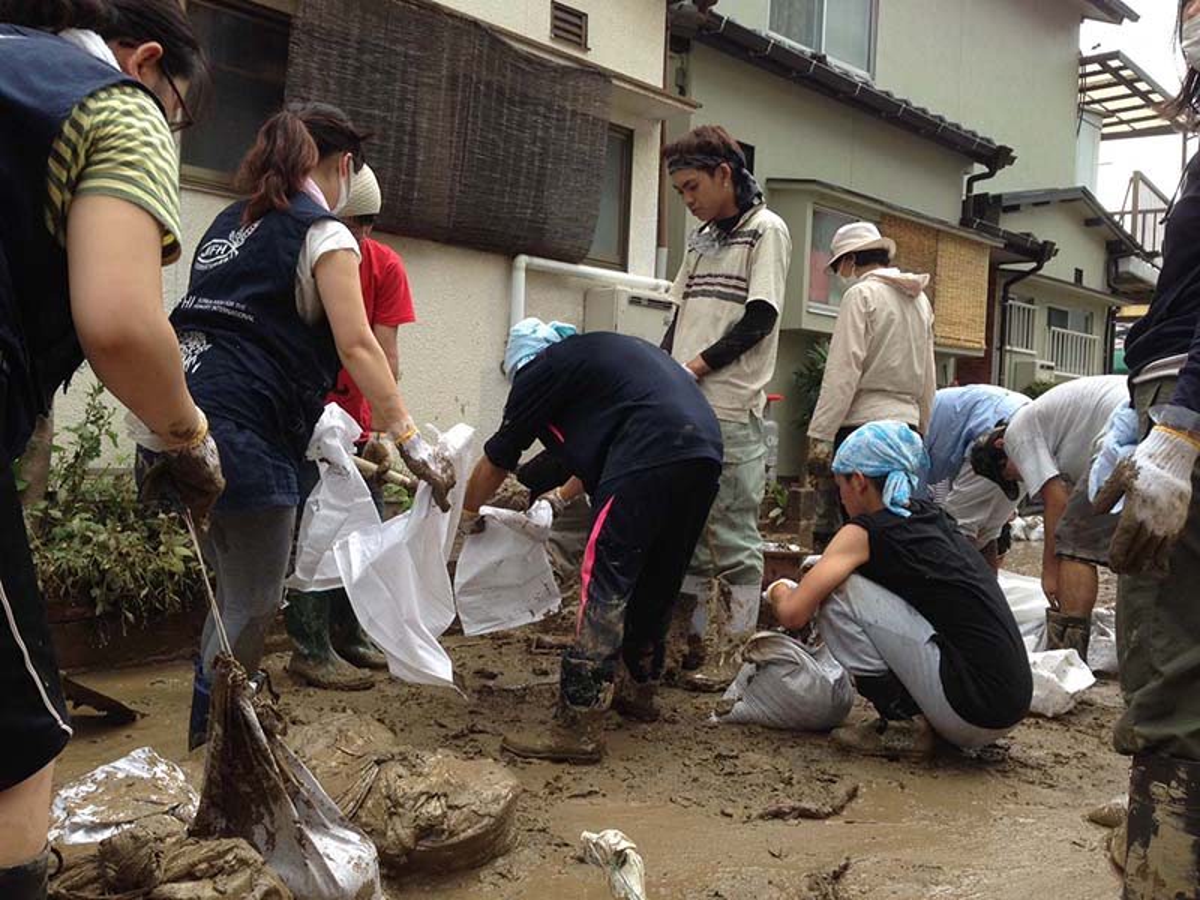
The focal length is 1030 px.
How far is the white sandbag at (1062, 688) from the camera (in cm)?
396.0
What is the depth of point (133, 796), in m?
2.129
